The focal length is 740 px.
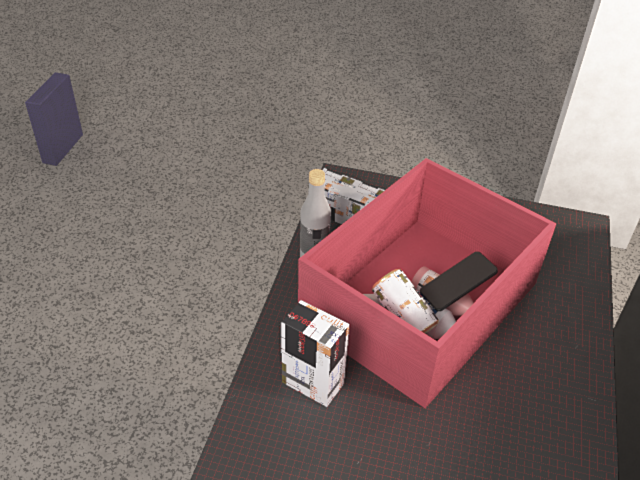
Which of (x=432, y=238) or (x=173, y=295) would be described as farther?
(x=173, y=295)

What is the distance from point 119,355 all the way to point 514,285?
137.4cm

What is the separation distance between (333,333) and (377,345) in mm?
129

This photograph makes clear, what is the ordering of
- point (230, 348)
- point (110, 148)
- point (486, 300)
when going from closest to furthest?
point (486, 300), point (230, 348), point (110, 148)

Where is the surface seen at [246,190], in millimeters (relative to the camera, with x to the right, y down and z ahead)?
(-287, -193, 2893)

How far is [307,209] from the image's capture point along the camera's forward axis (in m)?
1.44

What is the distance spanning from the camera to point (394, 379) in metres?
1.32

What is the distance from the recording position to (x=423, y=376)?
49.39 inches

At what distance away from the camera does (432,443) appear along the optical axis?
125.2cm

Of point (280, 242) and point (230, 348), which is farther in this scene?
point (280, 242)

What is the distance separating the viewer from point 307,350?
4.016 ft

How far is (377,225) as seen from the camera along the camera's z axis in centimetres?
149.3

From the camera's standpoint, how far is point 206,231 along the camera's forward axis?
107.00 inches

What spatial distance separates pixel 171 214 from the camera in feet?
9.12

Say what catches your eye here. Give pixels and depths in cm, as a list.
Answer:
- phone [458, 281]: 139.9 cm
- box [314, 352]: 121.6 cm

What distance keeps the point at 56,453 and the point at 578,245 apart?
1.48 m

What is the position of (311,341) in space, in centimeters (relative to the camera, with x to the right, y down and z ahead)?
(-1.4, 16.5, 120.2)

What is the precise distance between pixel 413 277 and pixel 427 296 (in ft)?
0.24
